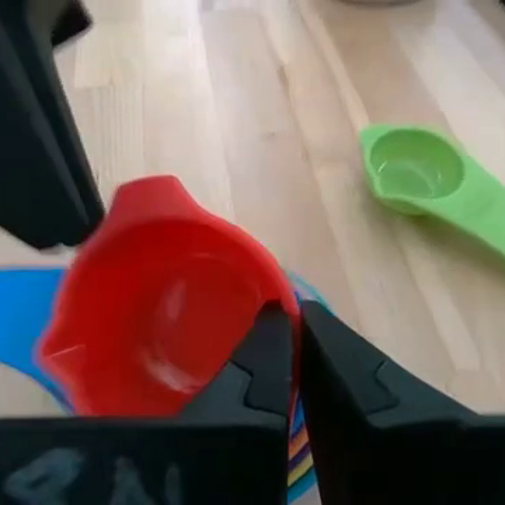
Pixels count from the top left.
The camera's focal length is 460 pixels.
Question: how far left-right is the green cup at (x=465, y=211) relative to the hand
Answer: 9.1 cm right

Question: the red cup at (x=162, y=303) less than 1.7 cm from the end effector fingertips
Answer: nope

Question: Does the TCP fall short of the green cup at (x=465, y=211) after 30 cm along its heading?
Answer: nope

